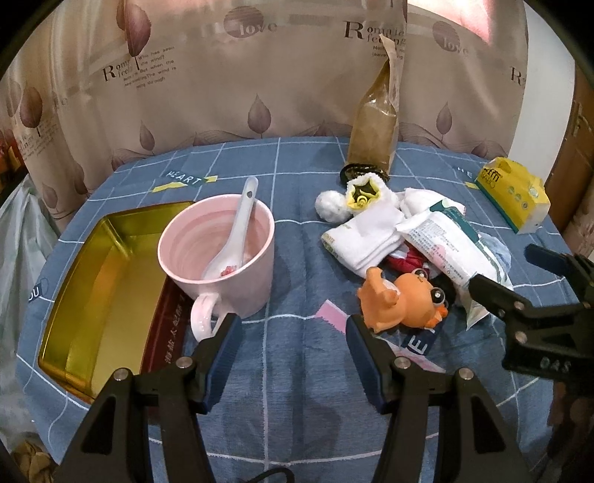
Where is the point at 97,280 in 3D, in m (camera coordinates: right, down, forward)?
(-0.269, 0.034, 0.226)

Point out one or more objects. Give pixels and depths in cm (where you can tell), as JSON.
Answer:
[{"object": "open gold tin", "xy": [88, 282]}, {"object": "white wipes pack", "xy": [445, 249], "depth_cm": 17.3}, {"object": "orange plush toy", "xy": [402, 303], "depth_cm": 16.4}, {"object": "pink mug", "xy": [254, 272], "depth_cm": 15.5}]

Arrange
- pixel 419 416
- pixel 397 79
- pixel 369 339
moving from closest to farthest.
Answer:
pixel 419 416, pixel 369 339, pixel 397 79

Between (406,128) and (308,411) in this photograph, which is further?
(406,128)

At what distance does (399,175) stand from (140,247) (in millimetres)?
432

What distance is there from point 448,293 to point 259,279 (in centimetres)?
19.2

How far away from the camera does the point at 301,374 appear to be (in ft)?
0.538

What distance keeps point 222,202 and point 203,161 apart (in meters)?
0.283

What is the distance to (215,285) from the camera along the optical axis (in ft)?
0.462

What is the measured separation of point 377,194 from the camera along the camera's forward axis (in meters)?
0.238

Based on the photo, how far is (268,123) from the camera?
1.455ft

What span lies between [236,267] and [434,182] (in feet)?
1.207

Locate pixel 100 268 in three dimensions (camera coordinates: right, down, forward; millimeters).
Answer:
(-272, 17, 236)

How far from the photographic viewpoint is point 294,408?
0.145 m

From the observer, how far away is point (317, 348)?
0.178 metres

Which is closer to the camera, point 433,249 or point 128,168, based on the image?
point 433,249

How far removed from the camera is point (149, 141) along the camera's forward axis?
431 millimetres

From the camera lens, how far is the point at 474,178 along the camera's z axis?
36.4 centimetres
